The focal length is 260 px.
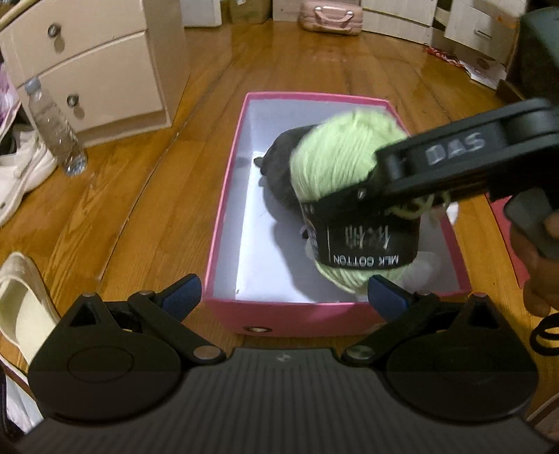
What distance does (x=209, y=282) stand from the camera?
168mm

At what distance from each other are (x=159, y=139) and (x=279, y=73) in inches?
14.58

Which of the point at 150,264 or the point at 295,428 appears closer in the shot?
the point at 295,428

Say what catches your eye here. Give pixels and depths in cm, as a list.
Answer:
- box (224,224): 21.5 cm
- floor (147,196): 35.8 cm

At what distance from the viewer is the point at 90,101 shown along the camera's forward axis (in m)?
0.349

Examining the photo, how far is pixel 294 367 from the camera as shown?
5.6 centimetres

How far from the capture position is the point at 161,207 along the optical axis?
0.346m

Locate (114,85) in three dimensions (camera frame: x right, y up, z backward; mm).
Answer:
(-294, 231, -344)

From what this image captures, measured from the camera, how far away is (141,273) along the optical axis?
11.14 inches

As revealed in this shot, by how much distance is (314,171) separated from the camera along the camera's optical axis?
0.491 feet

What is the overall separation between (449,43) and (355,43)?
638mm

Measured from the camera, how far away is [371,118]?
0.143 m

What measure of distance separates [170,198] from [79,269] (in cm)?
17.5

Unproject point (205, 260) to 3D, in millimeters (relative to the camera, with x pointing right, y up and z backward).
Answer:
(-92, -52, -299)

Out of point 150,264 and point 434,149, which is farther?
point 150,264

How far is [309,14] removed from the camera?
87.7cm

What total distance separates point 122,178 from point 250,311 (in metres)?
0.351

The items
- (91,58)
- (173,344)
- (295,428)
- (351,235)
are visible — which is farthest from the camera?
(91,58)
